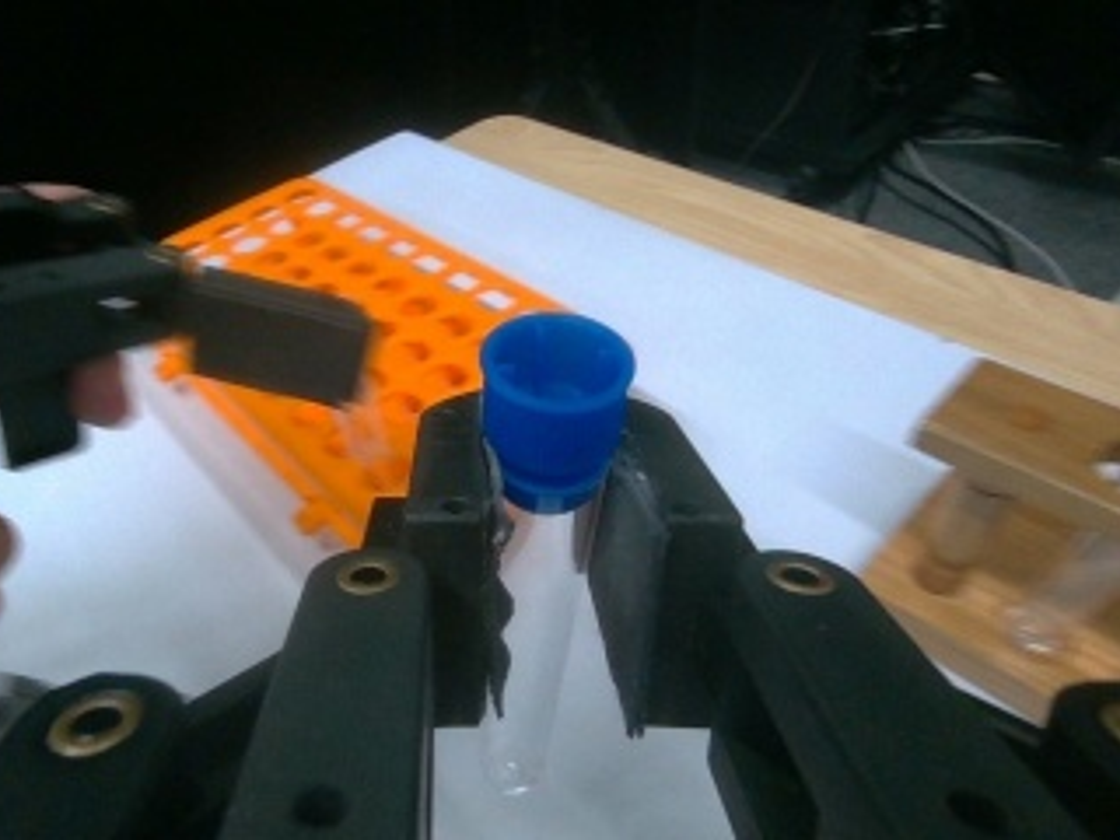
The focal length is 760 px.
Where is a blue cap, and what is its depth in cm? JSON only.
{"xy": [554, 358], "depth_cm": 7.1}
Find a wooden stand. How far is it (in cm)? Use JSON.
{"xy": [1055, 456], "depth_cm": 17.7}
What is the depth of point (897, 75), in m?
1.55
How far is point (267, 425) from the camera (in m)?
0.28
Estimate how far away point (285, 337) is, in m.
0.16
